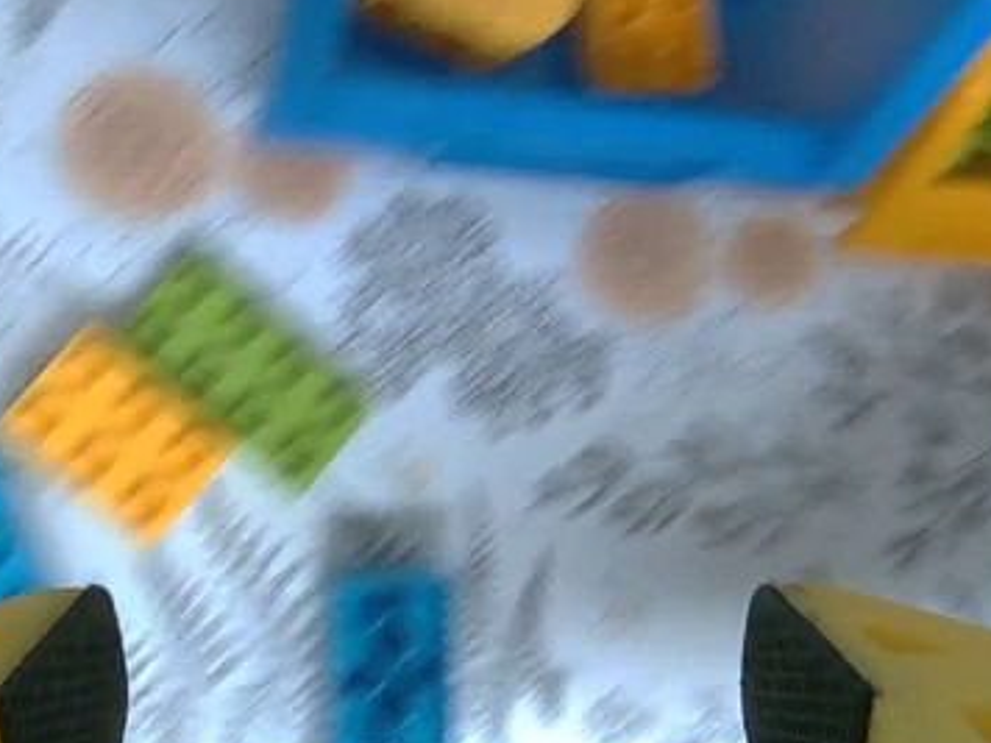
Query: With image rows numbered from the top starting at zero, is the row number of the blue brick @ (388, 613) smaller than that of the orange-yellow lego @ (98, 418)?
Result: No.
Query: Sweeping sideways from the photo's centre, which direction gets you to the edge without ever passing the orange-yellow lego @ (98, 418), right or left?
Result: Right.
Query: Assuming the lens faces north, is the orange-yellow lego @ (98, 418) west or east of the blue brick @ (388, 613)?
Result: West.
